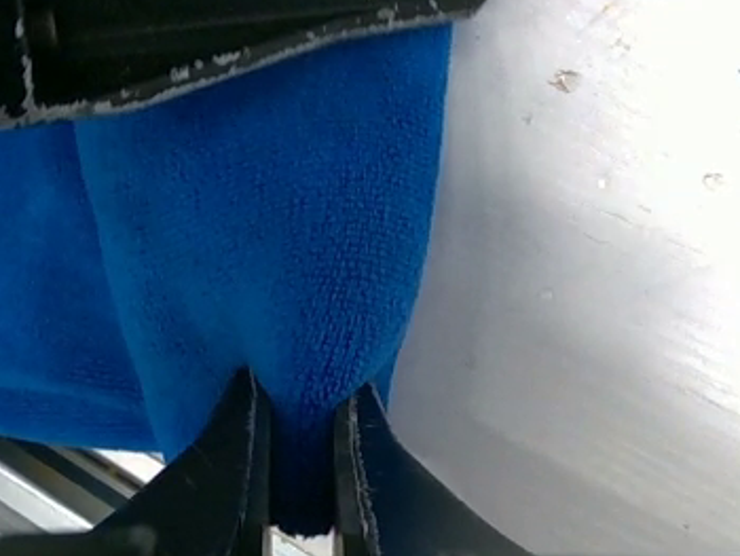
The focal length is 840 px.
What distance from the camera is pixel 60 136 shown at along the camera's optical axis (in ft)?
0.587

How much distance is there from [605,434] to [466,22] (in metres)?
0.084

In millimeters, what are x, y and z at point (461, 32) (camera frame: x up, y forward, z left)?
(47, 162, -17)

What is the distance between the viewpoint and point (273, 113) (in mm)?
137

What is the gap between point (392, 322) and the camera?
13.7 cm

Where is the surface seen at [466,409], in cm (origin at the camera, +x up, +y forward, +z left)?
(-2.7, 17.2, -1.9)

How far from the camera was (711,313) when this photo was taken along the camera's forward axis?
0.514 ft

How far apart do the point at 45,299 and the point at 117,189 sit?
54 millimetres

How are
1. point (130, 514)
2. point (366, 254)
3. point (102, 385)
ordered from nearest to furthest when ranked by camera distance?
point (130, 514) < point (366, 254) < point (102, 385)

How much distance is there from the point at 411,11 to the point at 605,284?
0.065 meters

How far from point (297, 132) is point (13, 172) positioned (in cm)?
8.3

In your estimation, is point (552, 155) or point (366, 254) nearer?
point (366, 254)

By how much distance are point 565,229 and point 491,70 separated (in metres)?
0.033

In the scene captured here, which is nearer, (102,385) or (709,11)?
(709,11)

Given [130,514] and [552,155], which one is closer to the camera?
[130,514]

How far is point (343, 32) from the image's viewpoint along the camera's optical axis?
0.125 m

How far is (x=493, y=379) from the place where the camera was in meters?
0.169

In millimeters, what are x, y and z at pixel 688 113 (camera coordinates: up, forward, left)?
(30, 153, -57)

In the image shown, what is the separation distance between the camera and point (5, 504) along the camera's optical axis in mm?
206

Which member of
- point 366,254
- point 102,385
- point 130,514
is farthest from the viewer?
point 102,385

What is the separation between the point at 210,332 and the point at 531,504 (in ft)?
0.251

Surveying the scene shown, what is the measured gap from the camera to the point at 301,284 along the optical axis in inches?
5.25

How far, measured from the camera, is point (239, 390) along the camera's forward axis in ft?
0.432
